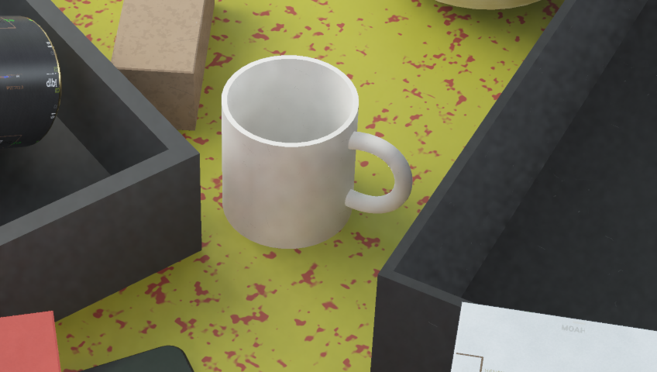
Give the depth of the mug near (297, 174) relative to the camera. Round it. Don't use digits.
ninety-nine centimetres
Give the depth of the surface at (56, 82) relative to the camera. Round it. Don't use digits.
one hundred centimetres
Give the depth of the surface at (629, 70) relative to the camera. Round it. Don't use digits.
one hundred fifteen centimetres
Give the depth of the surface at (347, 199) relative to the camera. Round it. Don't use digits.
one hundred three centimetres
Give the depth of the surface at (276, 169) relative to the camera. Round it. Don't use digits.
ninety-nine centimetres
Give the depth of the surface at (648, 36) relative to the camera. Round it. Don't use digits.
one hundred seventeen centimetres
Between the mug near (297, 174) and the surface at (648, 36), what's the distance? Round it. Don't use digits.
thirty centimetres
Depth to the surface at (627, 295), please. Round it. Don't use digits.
one hundred one centimetres
